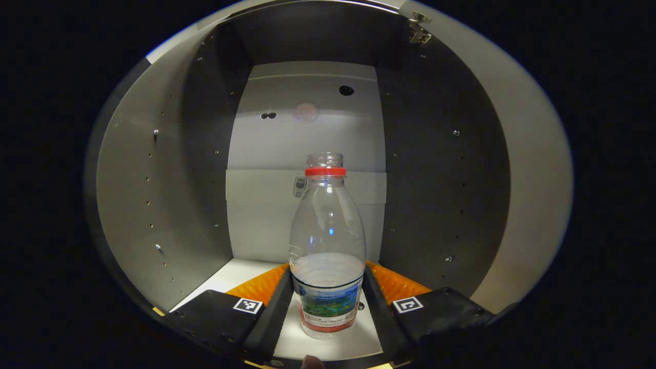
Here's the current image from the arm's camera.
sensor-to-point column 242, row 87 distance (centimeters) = 30.3
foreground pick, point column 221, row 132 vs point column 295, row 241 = point column 295, row 241
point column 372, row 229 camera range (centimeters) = 33.1
